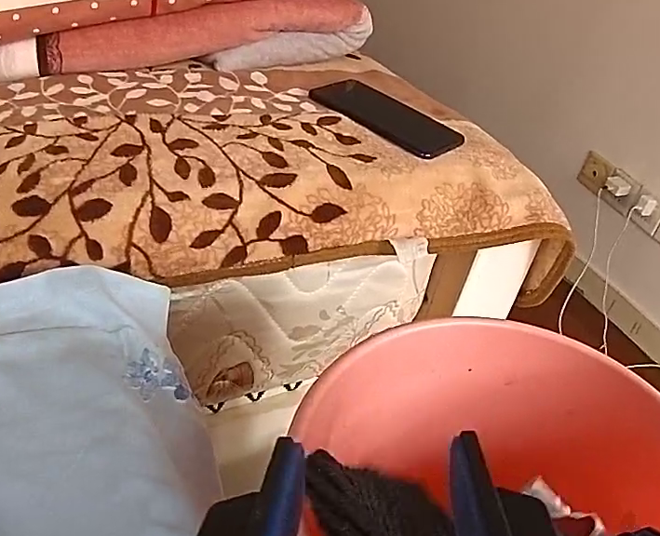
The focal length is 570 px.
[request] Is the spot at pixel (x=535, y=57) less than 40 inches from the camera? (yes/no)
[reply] no
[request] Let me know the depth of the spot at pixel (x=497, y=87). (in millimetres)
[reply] 1523 millimetres
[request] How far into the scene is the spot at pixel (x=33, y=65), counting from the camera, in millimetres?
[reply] 487 millimetres
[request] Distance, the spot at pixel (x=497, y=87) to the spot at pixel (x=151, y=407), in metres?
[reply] 1.497 metres
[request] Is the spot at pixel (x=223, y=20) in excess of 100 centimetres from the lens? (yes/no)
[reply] no
